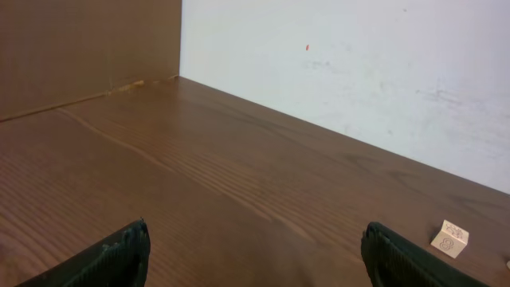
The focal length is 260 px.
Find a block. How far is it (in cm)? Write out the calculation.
Location: (450, 240)
Edges: (443, 252), (458, 227)
Size in the image = sqrt((458 - 443)**2 + (252 - 227)**2) = 29 px
Physical size ~ 3.8 cm
Depth = focal length * physical size / size in the image = 260 * 3.8 / 29 = 34.1 cm
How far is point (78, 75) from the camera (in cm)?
51.2
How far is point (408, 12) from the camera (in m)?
0.472
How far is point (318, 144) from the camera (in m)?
0.546
